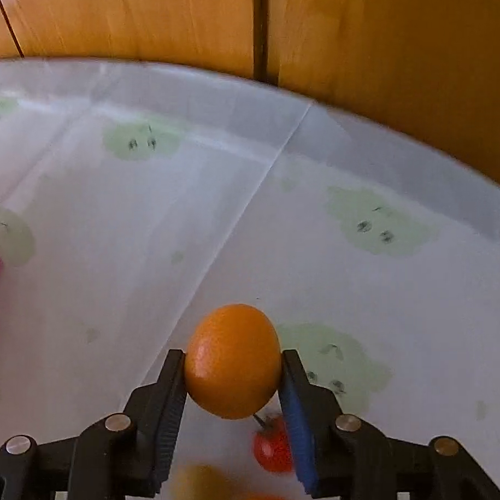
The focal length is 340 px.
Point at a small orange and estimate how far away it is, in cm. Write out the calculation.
Location: (234, 350)
Edges: (184, 362), (280, 362)
Span in the image = 280 − 184 = 96 px
True span ≈ 3.1 cm
Distance from the camera = focal length × true span ÷ span in the image = 340 × 3.1 ÷ 96 = 11.0 cm
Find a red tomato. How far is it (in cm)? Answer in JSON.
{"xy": [270, 441], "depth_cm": 12.2}
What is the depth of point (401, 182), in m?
0.198
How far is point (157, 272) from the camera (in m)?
0.174
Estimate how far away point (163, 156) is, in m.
0.211
